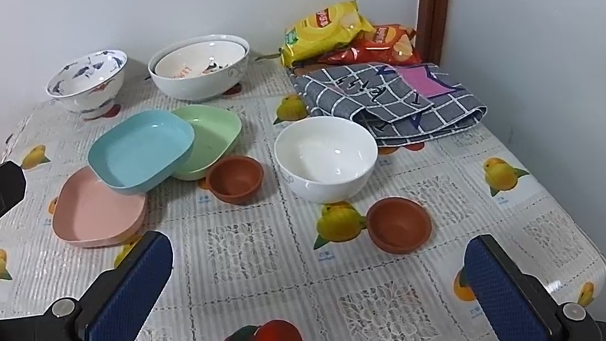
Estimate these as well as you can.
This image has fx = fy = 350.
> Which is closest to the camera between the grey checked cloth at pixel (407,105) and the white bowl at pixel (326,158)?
the white bowl
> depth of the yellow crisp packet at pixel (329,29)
25.0 in
